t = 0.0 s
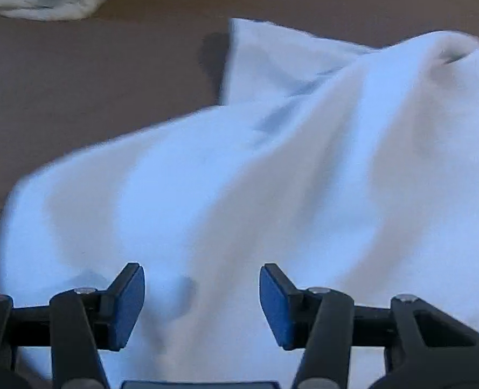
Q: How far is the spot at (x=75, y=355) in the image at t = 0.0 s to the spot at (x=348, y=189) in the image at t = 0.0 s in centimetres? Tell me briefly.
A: Best guess: 16.3 centimeters.
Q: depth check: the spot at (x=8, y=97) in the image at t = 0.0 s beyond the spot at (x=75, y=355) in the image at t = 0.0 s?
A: yes
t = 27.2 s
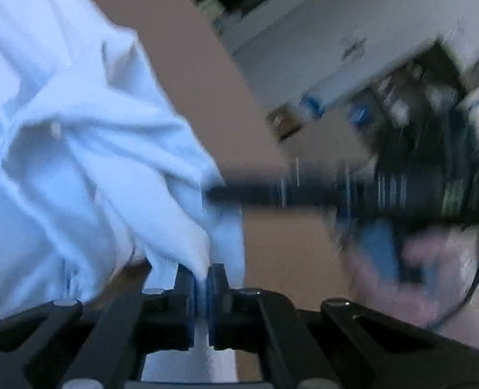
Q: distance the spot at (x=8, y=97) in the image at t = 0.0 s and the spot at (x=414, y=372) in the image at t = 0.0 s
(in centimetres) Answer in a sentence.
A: The distance is about 30.3 centimeters.
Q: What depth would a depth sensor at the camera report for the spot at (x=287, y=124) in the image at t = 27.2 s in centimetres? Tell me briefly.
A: Roughly 353.1 centimeters.
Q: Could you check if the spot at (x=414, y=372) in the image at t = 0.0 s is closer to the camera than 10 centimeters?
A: yes
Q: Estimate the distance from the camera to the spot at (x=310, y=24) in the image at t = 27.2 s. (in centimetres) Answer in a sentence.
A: That's 354.5 centimeters.
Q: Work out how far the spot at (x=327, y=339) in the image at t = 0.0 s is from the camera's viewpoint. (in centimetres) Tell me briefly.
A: About 8.1 centimeters.
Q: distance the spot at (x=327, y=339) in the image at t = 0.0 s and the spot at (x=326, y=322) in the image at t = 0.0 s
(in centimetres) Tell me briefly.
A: Somewhere around 0.7 centimeters.
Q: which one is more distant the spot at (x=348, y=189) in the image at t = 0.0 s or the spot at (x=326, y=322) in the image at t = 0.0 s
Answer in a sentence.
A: The spot at (x=348, y=189) in the image at t = 0.0 s, it's more distant.
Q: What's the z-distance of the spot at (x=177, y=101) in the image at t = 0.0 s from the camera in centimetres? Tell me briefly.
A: Looks like 28.4 centimeters.
